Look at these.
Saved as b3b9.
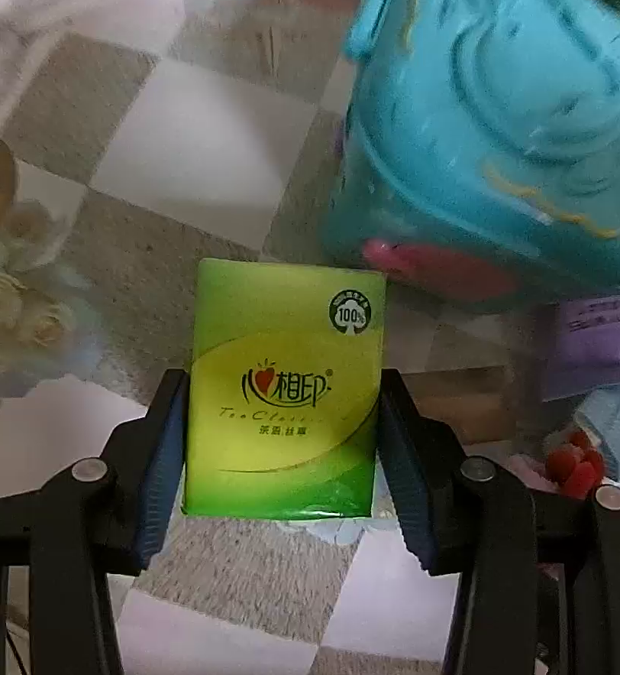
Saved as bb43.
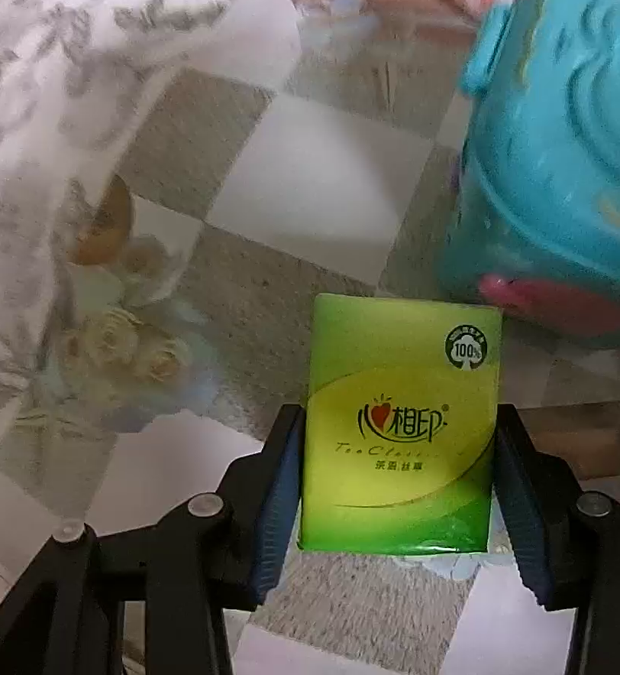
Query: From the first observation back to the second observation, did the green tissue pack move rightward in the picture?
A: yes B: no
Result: A
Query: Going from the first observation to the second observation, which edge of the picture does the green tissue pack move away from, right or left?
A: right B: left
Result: B
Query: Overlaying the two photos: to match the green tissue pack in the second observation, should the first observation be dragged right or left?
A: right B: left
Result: A
